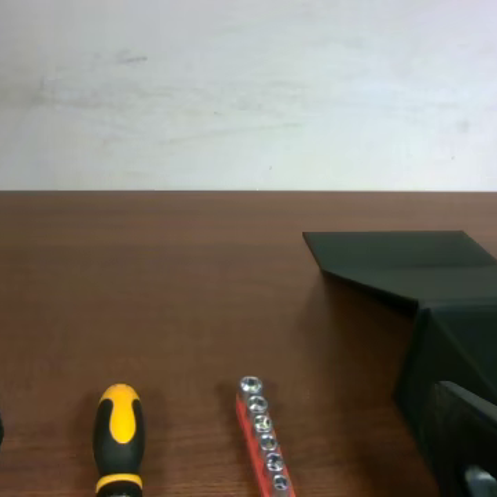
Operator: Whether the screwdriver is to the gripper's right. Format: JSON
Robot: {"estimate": false}
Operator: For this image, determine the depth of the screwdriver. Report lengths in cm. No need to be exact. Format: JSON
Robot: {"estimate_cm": 25}
